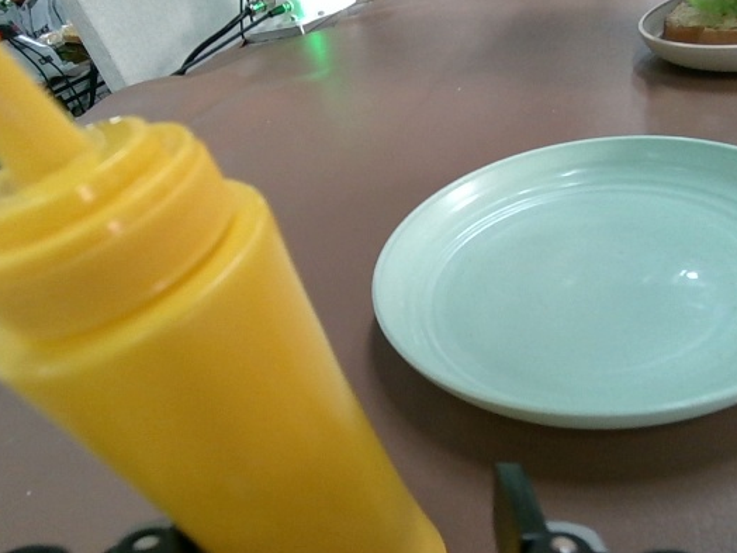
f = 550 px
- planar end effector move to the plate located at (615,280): 0.103 m to the right / 0.053 m up
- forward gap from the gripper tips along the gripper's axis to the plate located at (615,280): 0.086 m
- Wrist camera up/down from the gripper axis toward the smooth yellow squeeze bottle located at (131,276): up
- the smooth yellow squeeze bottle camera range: 0.068 m
